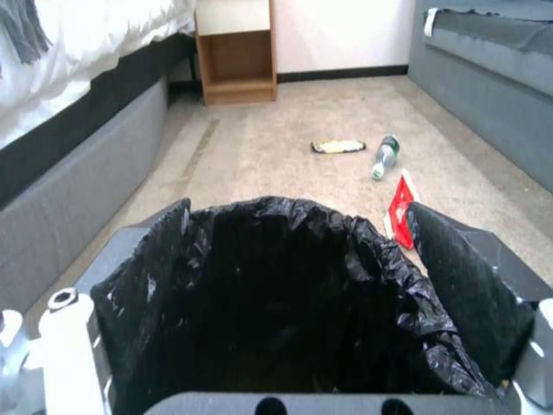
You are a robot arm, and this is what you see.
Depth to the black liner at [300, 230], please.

10.1 inches.

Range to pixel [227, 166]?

38.6 inches.

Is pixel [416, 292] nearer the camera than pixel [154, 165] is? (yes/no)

Yes.

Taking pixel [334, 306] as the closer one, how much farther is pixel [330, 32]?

53.8 inches.

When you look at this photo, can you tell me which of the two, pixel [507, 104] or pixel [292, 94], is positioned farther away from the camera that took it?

Pixel [292, 94].

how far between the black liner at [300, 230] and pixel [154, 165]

35.5 inches.

